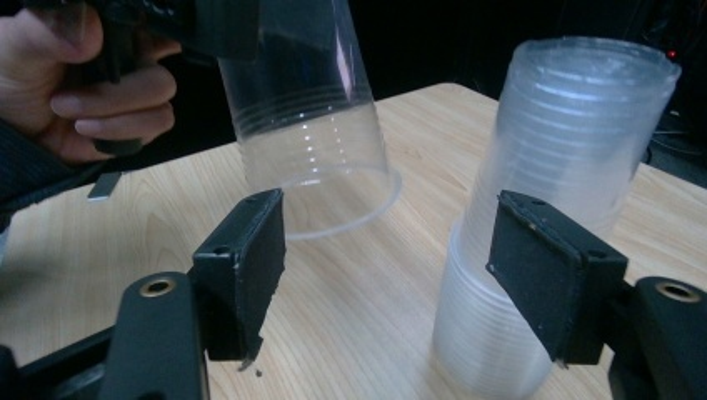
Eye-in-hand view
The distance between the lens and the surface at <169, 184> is 39.4 cm.
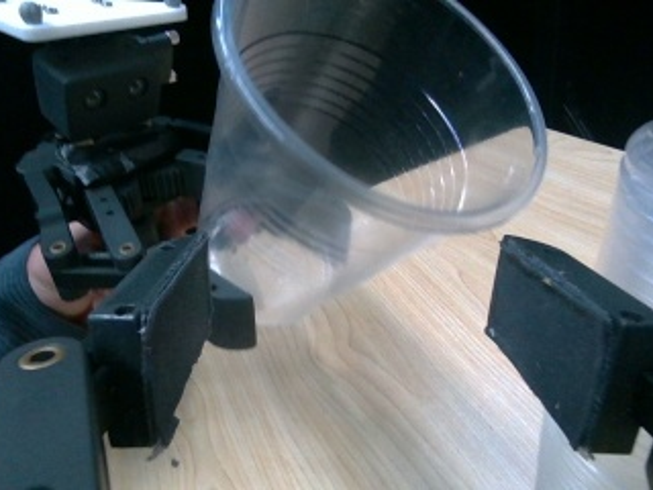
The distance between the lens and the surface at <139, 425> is 6.1 cm.
